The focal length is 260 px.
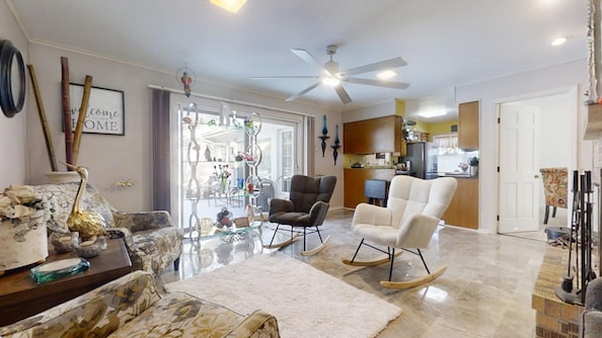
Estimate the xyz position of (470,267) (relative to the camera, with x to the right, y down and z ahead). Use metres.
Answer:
(1.72, 1.00, 2.66)

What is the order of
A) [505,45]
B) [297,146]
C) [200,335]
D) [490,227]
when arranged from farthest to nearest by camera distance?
[297,146] > [490,227] > [505,45] > [200,335]

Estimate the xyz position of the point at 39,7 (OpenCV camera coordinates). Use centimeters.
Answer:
(-214, -133, 219)

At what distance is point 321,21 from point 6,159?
2804 mm

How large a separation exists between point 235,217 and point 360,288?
200 centimetres

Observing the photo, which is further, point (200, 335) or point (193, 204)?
point (193, 204)

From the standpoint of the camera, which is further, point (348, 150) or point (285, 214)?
point (348, 150)

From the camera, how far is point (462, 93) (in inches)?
163

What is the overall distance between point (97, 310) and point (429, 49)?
135 inches

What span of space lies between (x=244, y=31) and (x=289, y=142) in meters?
2.97

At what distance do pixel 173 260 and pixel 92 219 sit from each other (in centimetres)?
122

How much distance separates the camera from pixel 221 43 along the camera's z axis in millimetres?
2773

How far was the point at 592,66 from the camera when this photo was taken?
145cm

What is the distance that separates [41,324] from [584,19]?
13.3ft

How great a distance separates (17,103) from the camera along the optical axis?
7.52ft

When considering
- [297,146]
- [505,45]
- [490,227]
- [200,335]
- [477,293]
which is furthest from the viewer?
[297,146]

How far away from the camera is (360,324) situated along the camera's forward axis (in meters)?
1.73

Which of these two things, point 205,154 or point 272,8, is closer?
point 272,8

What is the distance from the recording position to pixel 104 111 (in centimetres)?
315

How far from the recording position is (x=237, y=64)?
333cm

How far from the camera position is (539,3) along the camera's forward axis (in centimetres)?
205

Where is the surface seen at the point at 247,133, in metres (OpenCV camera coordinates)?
(-0.76, -0.52, 3.78)

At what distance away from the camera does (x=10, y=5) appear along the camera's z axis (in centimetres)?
213
